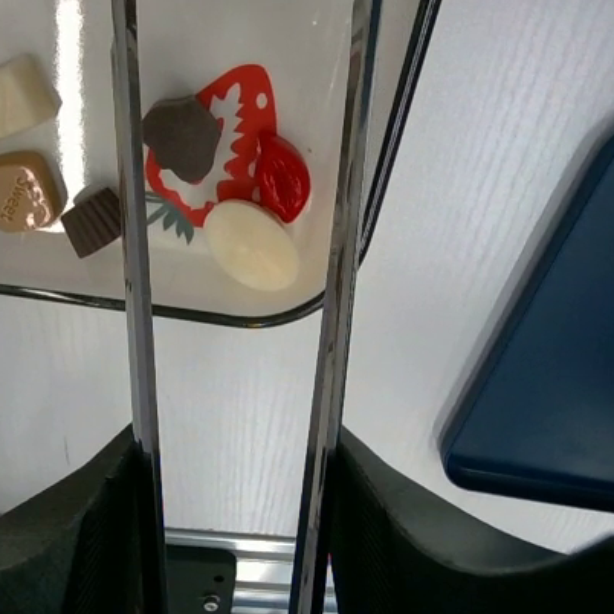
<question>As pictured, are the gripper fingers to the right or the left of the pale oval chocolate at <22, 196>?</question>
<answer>right</answer>
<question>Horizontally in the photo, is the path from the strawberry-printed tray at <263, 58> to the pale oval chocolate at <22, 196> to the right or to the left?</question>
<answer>left</answer>
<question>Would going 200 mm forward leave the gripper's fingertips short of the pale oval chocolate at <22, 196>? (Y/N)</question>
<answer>N</answer>
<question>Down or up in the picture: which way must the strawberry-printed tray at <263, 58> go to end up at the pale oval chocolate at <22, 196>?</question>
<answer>down</answer>
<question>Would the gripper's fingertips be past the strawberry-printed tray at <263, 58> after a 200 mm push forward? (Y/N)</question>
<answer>Y</answer>
